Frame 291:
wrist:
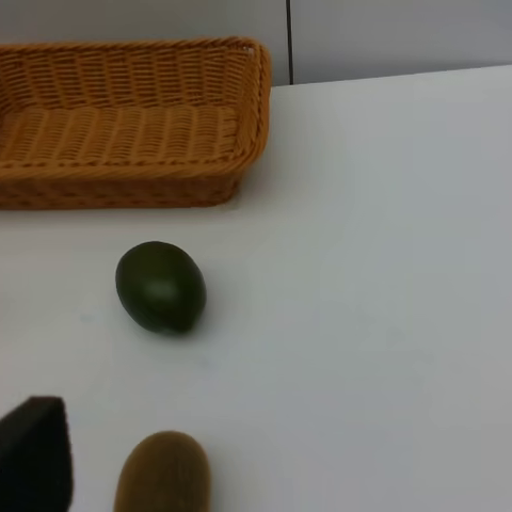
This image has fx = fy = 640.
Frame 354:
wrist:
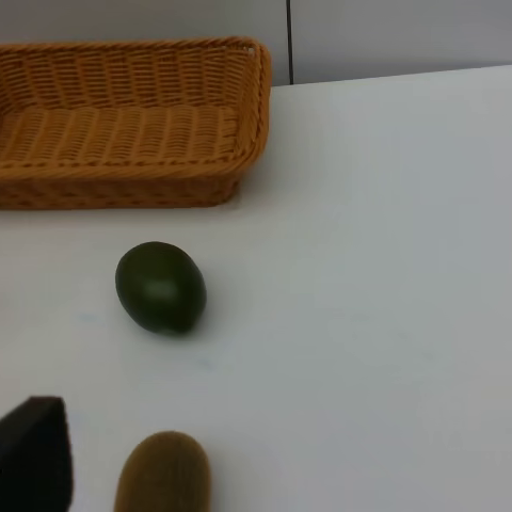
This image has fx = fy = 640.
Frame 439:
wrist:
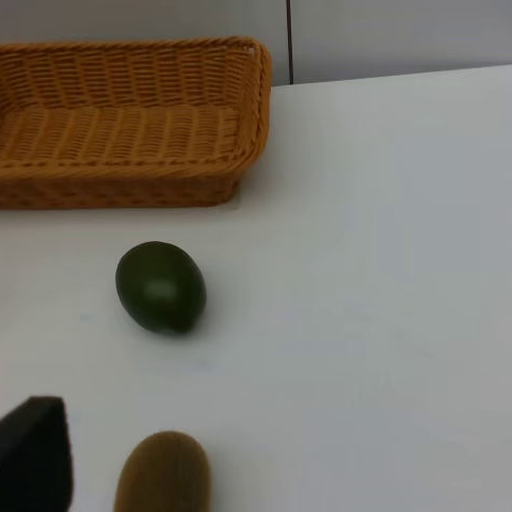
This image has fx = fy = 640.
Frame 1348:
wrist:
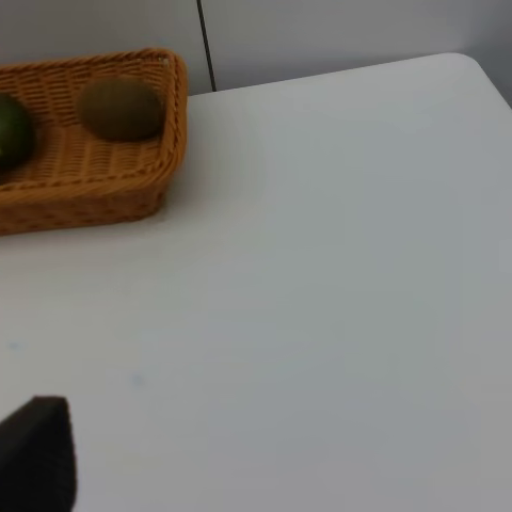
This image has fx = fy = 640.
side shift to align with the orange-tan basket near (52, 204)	Left 7.0 in.
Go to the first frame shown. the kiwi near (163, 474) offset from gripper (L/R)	Left 2.5 in.
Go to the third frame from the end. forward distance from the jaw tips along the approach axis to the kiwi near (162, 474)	7.1 in.
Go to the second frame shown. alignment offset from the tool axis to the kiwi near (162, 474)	Left 2.5 in, down 6.5 in.
